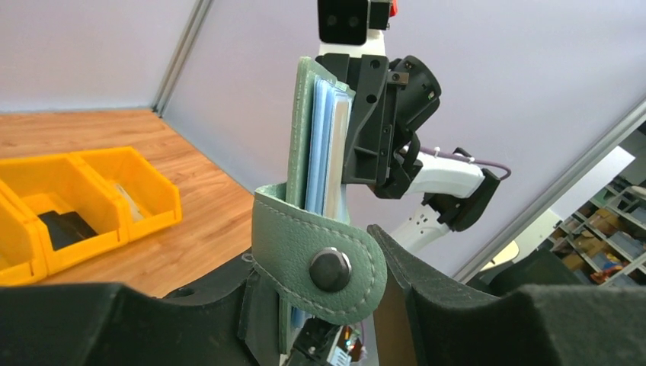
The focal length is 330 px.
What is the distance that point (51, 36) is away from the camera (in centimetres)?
64.6

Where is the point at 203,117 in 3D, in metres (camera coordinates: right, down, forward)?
(-0.387, -0.213, 1.009)

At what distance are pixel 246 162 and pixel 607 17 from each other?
932 mm

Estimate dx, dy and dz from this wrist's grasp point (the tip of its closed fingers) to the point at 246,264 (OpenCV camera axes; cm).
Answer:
(-2.2, 0.3, -5.7)

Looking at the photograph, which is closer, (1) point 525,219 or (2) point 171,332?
(2) point 171,332

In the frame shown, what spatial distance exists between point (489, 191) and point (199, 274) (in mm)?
531

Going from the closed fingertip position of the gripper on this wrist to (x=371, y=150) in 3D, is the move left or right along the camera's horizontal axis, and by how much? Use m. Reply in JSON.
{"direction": "right", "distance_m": 0.034}

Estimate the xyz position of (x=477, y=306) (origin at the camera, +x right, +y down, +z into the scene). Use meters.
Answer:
(0.019, 0.016, 0.042)

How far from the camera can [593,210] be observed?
518.5cm

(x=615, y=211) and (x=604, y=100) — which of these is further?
(x=615, y=211)

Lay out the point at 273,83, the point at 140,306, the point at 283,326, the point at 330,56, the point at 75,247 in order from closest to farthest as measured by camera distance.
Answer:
the point at 140,306 < the point at 283,326 < the point at 330,56 < the point at 75,247 < the point at 273,83

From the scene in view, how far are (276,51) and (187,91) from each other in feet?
1.037

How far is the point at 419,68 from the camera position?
0.331 metres

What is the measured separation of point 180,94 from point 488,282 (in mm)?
2612

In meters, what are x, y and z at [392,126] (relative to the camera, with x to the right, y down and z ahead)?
(0.053, -0.049, 0.272)

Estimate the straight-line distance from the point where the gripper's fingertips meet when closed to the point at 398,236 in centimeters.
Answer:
47.9

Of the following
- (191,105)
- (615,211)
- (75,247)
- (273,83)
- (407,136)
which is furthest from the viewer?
(615,211)

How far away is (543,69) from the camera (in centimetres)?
72.0

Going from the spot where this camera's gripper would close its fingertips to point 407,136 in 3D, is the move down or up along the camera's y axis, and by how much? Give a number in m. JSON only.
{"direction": "up", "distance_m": 0.074}

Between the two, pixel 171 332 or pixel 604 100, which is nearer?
pixel 171 332

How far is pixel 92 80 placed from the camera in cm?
78.1

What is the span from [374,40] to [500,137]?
2.054ft

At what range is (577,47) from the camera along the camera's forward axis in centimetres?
69.3

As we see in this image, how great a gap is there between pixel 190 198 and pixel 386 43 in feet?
1.970

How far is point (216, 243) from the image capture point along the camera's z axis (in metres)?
0.702

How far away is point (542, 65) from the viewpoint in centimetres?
71.9

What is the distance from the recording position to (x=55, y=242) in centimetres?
49.2
